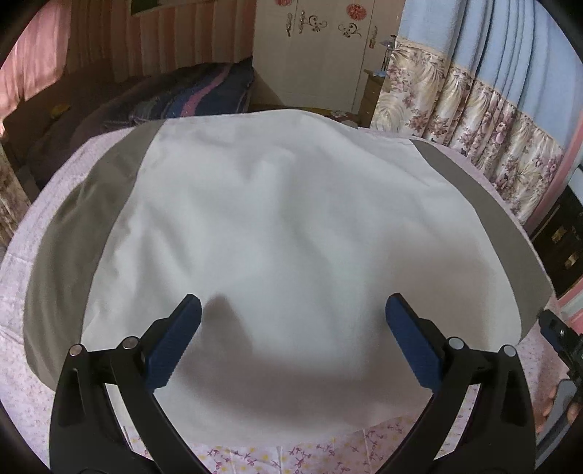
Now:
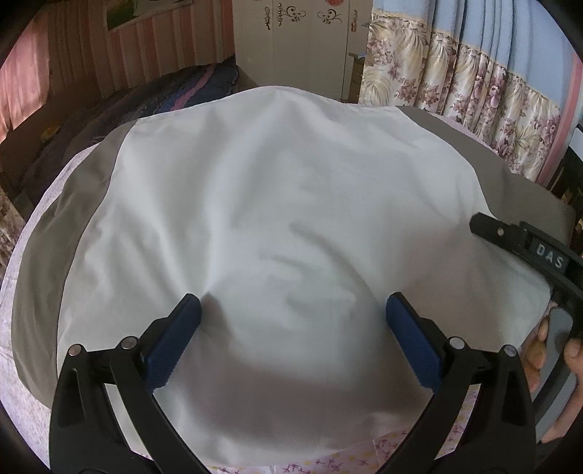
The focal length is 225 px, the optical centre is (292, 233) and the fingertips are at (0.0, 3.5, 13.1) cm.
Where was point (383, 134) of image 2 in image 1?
[393, 164]
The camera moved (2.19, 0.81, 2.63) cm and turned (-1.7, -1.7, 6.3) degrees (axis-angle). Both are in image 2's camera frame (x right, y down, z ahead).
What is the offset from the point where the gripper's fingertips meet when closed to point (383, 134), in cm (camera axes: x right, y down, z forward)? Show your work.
In image 1: (393, 164)
Lens distortion: too large to triangulate
Depth by eye ~ 20.1 cm
Right of the camera ~ 9.3 cm
Down from the camera ~ -10.1 cm
Offset = (right, down, depth) - fingertips = (9.3, -10.1, 20.1) - (0.0, 3.5, 13.1) = (9.3, -13.6, 7.0) cm
Between the fingers? no
